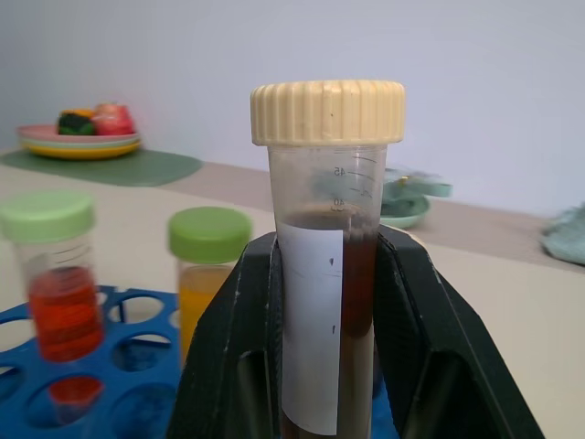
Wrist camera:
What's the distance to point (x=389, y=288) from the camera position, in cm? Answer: Approx. 7.3cm
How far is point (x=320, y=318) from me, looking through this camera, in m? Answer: Approx. 0.081m
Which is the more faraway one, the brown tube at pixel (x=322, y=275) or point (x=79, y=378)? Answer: Point (x=79, y=378)
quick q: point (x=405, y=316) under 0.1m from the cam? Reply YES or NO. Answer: YES
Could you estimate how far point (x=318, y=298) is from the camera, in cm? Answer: Approx. 8.0cm
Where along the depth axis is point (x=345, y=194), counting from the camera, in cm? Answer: Approx. 7.5cm
